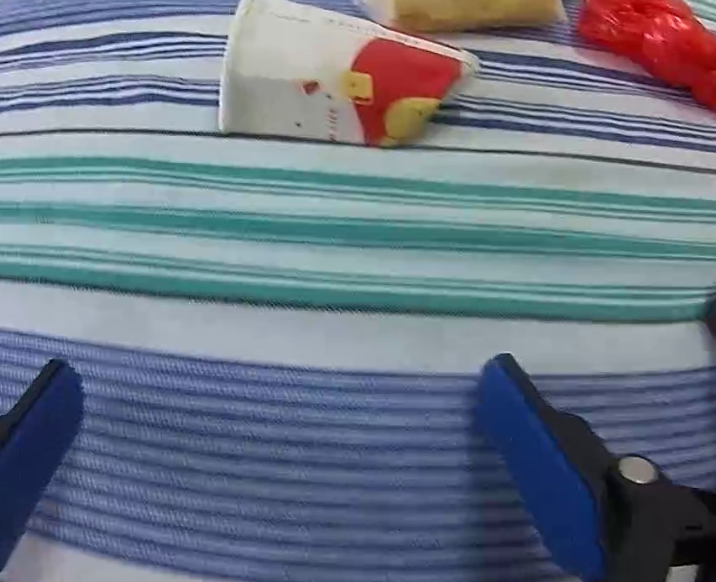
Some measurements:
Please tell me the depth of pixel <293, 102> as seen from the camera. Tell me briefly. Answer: Measured from the camera, pixel <293, 102> is 15.2 cm away.
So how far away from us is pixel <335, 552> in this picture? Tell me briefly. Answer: The distance from the camera to pixel <335, 552> is 10.3 cm.
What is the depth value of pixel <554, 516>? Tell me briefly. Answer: Along the camera's viewing axis, pixel <554, 516> is 8.3 cm out.
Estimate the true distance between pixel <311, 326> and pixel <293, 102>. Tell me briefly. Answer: Going straight from pixel <311, 326> to pixel <293, 102> covers 7.2 cm.
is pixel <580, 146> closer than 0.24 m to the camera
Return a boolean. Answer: true
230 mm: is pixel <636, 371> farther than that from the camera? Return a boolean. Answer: false
